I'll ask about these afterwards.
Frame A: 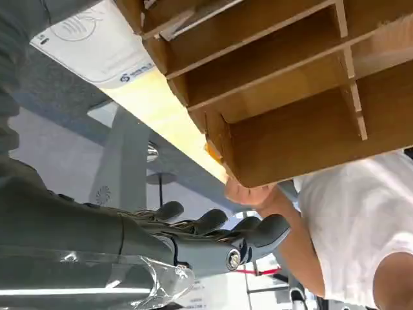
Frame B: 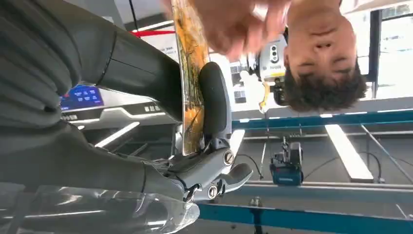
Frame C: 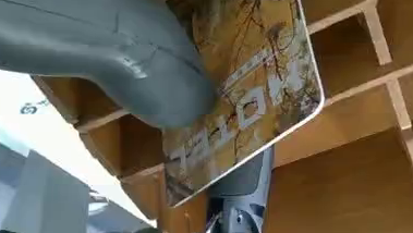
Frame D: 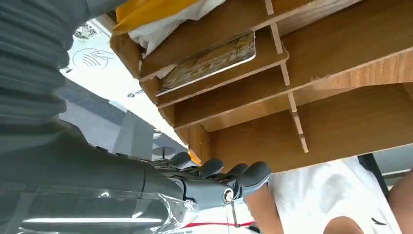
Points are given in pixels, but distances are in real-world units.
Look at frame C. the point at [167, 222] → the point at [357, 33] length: 10 cm.
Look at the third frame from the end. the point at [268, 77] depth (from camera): 176 cm.
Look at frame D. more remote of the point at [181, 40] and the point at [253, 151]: The point at [253, 151].
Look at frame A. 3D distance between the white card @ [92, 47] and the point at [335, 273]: 79 cm.
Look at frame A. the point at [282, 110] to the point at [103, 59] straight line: 15 cm.
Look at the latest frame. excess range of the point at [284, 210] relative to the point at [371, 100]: 57 cm.
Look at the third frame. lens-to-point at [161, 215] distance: 19 cm.
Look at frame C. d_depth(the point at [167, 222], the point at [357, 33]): 3 cm.
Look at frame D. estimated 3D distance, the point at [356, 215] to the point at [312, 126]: 67 cm.
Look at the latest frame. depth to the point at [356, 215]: 67 cm.
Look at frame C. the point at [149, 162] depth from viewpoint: 17 cm.
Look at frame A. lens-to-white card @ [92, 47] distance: 22 cm.
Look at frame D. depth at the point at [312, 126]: 21 cm.
